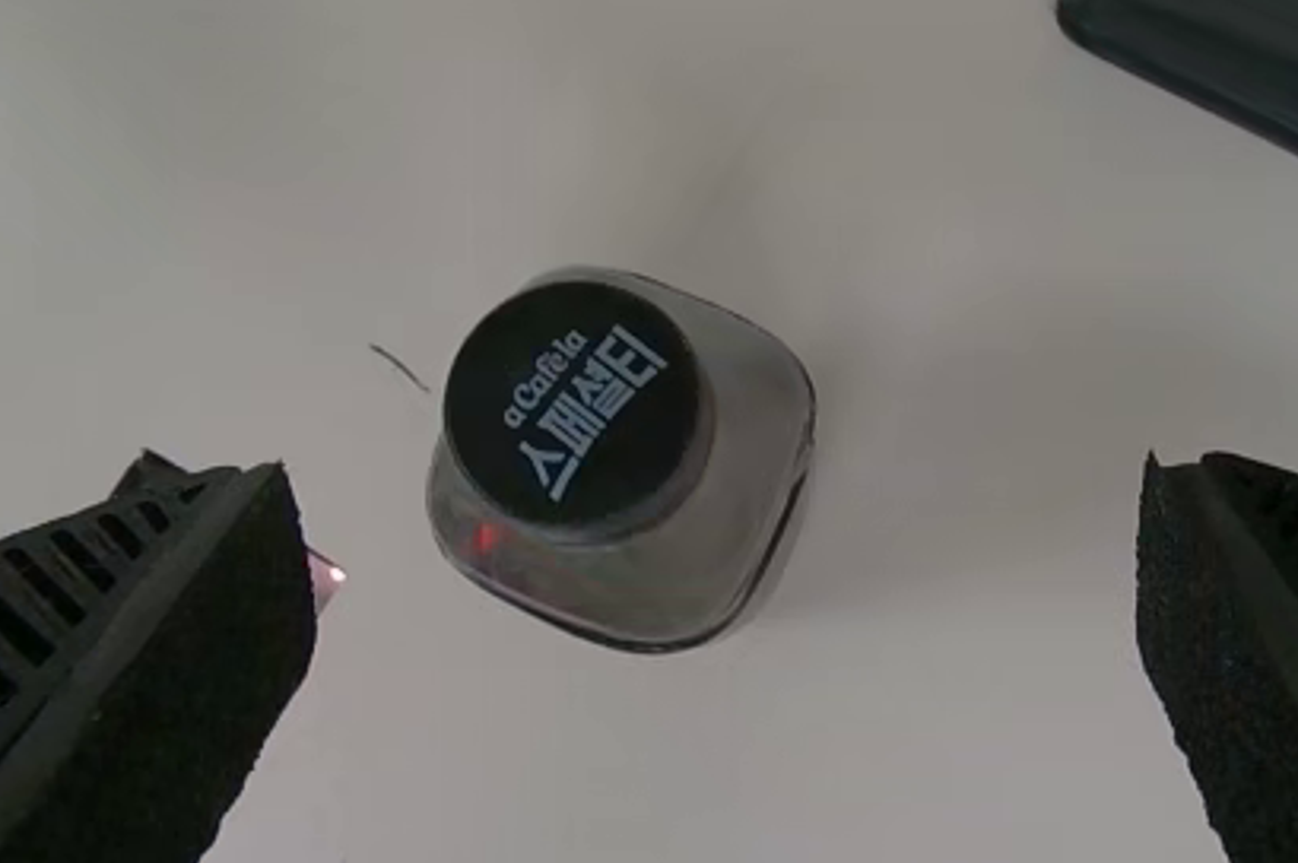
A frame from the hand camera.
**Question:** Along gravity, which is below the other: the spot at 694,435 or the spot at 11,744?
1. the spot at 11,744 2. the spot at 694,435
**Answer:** 2. the spot at 694,435

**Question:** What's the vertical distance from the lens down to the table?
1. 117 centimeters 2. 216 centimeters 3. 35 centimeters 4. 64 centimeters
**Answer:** 3. 35 centimeters

